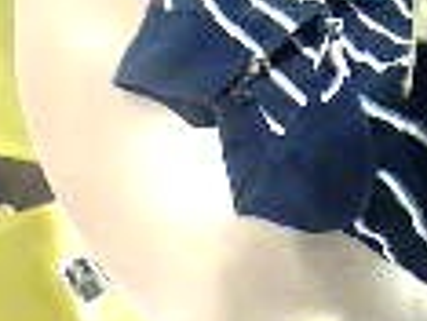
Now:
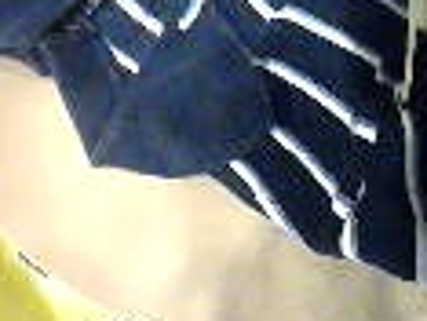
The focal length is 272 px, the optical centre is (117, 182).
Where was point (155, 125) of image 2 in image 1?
[293, 182]
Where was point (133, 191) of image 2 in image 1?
[247, 240]
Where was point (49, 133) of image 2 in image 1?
[178, 173]
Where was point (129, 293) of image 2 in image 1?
out of view
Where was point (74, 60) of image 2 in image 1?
[234, 121]
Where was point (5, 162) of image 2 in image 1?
[122, 189]
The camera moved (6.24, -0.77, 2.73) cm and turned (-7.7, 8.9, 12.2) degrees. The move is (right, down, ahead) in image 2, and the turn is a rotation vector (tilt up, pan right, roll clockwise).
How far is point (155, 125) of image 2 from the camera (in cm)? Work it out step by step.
Match in image 1: (293, 182)
Lens distortion: too large to triangulate
Depth by eye ≈ 13.4 cm
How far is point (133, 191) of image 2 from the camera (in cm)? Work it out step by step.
Match in image 1: (247, 240)
Lens distortion: too large to triangulate
Depth by eye ≈ 18.6 cm
